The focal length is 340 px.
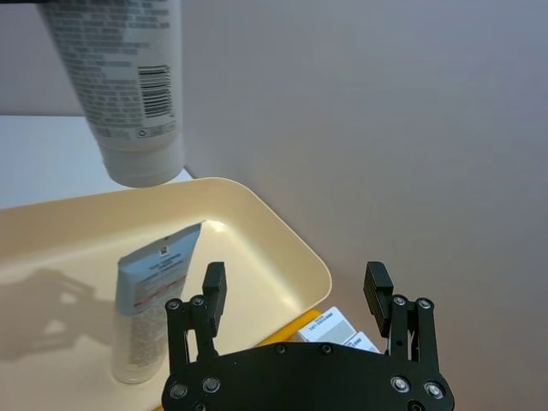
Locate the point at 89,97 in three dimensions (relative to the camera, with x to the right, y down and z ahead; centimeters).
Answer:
(-9.1, -5.3, 16.3)

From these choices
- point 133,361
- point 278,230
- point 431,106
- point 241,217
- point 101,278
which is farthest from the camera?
point 241,217

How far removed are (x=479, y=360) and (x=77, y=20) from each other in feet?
1.365

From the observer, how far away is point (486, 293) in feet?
1.040

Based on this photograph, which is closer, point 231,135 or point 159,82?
point 159,82

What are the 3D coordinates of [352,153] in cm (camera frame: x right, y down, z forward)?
(9.0, -6.1, 39.3)

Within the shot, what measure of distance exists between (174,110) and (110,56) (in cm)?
4.1

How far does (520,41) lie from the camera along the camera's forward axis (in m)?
0.269

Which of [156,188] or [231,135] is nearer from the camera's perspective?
[156,188]

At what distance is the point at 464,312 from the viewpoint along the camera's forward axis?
334 millimetres

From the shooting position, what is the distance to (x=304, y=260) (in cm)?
46.3

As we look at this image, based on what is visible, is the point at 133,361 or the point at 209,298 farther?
the point at 133,361

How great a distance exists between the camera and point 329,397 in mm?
103

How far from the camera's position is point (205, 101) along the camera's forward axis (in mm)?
570

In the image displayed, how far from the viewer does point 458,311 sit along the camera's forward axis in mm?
338

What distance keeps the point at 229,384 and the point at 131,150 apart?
13.2cm

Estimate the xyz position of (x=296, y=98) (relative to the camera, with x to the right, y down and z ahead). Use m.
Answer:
(0.027, -0.139, 0.436)

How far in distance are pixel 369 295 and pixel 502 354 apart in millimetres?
248

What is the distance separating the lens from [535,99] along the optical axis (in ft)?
0.880

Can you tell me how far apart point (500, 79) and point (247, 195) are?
0.347 meters

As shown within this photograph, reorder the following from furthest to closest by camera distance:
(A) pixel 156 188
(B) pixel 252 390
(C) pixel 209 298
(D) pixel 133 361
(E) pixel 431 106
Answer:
(A) pixel 156 188 > (E) pixel 431 106 > (D) pixel 133 361 > (C) pixel 209 298 > (B) pixel 252 390

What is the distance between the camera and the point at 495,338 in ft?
1.044

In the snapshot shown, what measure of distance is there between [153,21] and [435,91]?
0.885 feet
